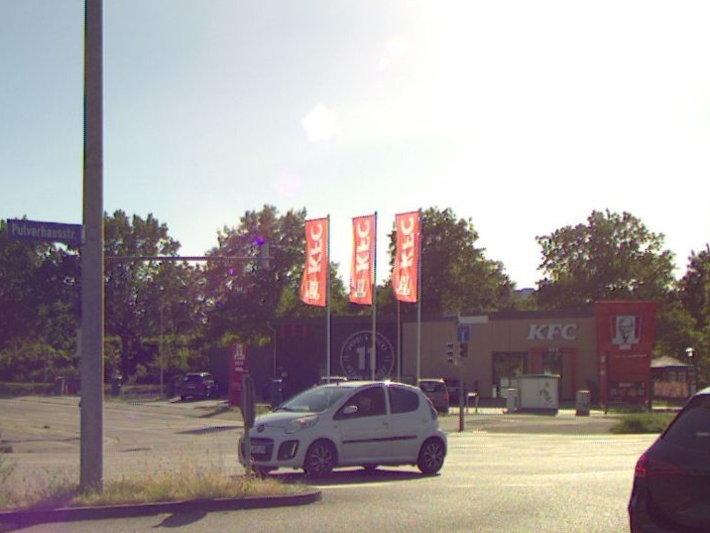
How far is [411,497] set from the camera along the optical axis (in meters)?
11.2

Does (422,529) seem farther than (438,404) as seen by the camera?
No

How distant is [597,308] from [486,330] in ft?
21.8

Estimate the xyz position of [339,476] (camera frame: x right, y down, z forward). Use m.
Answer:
(-0.22, 2.73, 13.22)

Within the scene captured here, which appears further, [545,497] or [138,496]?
[545,497]

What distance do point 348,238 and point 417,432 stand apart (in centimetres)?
3115

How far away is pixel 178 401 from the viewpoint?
52.5 m

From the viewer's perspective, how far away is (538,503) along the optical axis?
431 inches

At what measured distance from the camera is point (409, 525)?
9017mm

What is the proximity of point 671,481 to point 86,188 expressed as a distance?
639 cm

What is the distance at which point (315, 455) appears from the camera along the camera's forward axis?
15.1 m

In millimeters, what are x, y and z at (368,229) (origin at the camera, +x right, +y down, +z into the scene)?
(420, -1577, 46044)

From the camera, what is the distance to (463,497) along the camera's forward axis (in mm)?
11242

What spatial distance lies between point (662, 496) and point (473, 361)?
5954 cm

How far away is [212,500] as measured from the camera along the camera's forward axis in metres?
10.1

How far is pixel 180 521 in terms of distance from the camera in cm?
896

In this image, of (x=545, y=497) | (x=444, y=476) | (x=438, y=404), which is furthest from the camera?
(x=438, y=404)

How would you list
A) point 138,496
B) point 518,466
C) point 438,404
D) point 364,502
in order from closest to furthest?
point 138,496, point 364,502, point 518,466, point 438,404

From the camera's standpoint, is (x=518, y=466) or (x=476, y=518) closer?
(x=476, y=518)

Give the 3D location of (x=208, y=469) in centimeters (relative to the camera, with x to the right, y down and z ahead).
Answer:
(-165, 220, 1080)

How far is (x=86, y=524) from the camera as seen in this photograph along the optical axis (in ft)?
27.2

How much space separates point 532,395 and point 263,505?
1596 inches

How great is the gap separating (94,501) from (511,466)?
8.01 m
